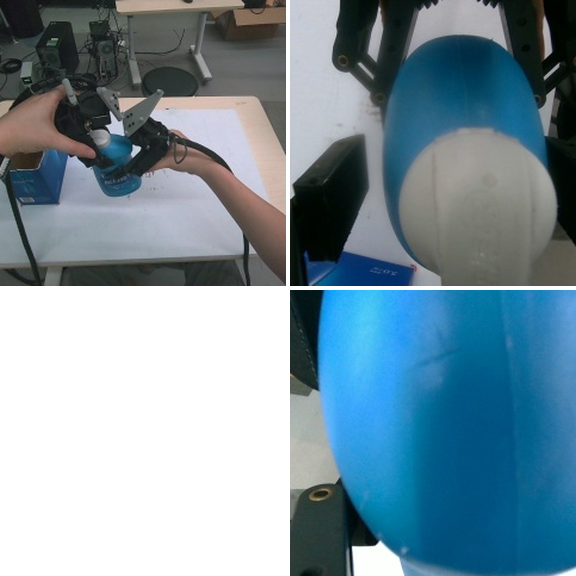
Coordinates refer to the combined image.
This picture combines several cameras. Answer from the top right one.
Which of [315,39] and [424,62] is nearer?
[424,62]

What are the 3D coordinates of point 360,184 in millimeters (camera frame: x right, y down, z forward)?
(-33, 19, 119)

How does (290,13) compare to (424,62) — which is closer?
(424,62)

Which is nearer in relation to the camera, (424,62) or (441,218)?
(441,218)

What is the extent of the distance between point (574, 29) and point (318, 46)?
38.5 centimetres

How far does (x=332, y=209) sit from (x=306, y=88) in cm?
34.3

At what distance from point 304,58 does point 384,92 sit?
35.0 centimetres

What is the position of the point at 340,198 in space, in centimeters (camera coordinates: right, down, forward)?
(-3.5, 2.1, 9.7)

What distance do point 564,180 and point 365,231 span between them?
0.32 metres

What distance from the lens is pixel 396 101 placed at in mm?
86

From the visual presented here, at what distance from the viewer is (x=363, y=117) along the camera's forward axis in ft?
1.21

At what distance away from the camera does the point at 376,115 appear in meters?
0.37

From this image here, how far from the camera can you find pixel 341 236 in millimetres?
99

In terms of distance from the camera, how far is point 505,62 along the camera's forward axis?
0.274ft

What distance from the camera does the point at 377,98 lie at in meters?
0.10

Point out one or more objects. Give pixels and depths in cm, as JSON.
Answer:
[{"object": "cap", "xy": [477, 203], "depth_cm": 4.1}]

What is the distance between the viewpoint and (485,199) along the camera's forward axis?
0.04 metres

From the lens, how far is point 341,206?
98mm
